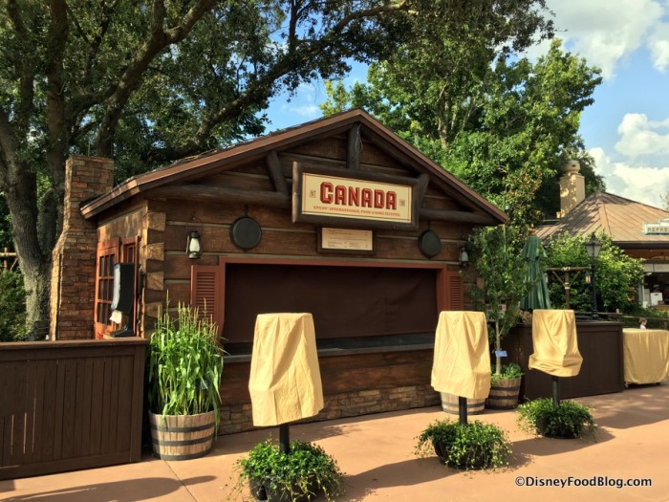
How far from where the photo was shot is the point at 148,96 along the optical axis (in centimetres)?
1656

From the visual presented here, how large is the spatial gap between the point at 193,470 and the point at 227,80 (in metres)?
13.6

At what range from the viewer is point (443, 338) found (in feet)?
16.4

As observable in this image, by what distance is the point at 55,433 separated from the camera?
4.70 m

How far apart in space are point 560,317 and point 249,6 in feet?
41.7

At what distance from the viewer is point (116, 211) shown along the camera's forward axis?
7262mm

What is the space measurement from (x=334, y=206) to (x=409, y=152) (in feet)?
5.65

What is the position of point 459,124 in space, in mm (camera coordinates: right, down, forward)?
(5656, -5721, 22062)

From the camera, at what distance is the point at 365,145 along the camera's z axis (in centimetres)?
771

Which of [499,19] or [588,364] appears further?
[499,19]

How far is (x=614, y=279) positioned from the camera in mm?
15562

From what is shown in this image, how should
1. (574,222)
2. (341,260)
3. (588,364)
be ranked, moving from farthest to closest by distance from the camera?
(574,222), (588,364), (341,260)

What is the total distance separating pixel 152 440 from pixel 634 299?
17.6 meters

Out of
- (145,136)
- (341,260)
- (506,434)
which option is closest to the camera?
(506,434)

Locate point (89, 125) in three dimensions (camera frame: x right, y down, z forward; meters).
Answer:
(-7.24, -3.70, 14.38)

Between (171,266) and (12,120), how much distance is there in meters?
10.0

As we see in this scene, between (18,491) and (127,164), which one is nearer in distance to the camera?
(18,491)

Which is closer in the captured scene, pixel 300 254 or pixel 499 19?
pixel 300 254

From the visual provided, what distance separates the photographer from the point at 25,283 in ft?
40.5

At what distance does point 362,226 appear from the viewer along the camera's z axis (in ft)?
23.5

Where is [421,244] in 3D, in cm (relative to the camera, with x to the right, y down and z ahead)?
(141, -11, 784)

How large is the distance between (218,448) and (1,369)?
2.34m

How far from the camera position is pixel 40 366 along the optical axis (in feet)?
15.3
